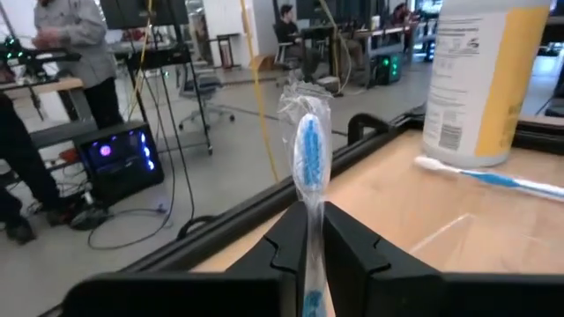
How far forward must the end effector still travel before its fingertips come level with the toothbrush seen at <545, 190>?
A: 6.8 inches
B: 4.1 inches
A
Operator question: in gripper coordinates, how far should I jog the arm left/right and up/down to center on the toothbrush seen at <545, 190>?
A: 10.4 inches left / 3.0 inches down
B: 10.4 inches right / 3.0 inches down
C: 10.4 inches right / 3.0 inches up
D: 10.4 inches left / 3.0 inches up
B
